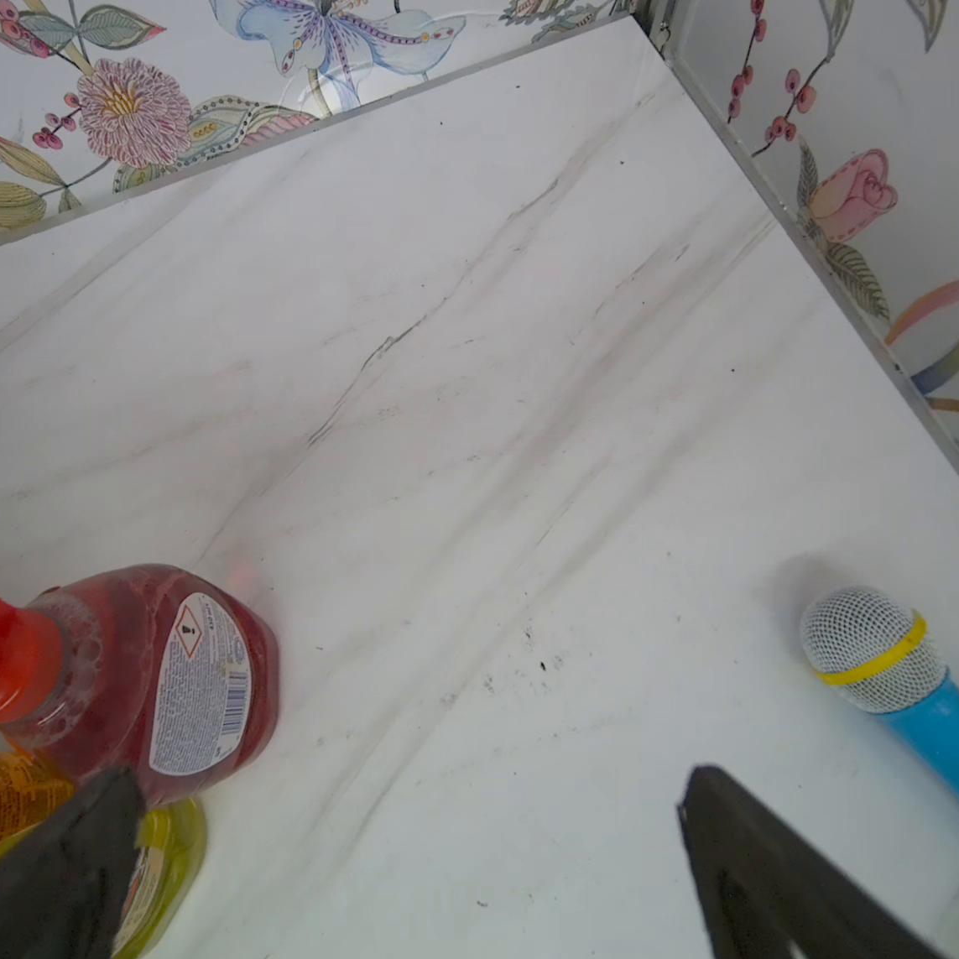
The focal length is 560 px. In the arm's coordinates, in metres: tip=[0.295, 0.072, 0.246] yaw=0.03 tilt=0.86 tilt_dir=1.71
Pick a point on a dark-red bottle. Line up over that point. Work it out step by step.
Dark-red bottle: at (133, 669)
Where the gripper would land: (466, 755)
Gap right in the image ≈ -0.106 m
Gap up in the image ≈ 0.028 m
Image right, in the arm's axes = (cos(yaw), sin(yaw)) = (cos(0.03), sin(0.03)) = (1.000, 0.030)
Image up, in the arm's axes = (-sin(yaw), cos(yaw)) = (-0.030, 1.000)
Move = gap right × image right + gap up × image up = -0.106 × (1.000, 0.030) + 0.028 × (-0.030, 1.000) = (-0.107, 0.025) m
Target = tip + move = (0.295, 0.072) + (-0.107, 0.025) = (0.188, 0.097) m
Length of the move = √((-0.107)² + 0.025²) = 0.110 m
Lined up before moving (within 0.02 m)? 0.110 ≥ 0.02, so no
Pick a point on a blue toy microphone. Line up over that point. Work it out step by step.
Blue toy microphone: at (872, 652)
Where the gripper would land: (466, 755)
Gap right in the image ≈ 0.192 m
Gap up in the image ≈ 0.044 m
Image right, in the arm's axes = (cos(yaw), sin(yaw)) = (cos(0.03), sin(0.03)) = (1.000, 0.030)
Image up, in the arm's axes = (-sin(yaw), cos(yaw)) = (-0.030, 1.000)
Move = gap right × image right + gap up × image up = 0.192 × (1.000, 0.030) + 0.044 × (-0.030, 1.000) = (0.191, 0.050) m
Target = tip + move = (0.295, 0.072) + (0.191, 0.050) = (0.486, 0.122) m
Length of the move = √(0.191² + 0.050²) = 0.197 m
Lined up before moving (within 0.02 m)? 0.197 ≥ 0.02, so no
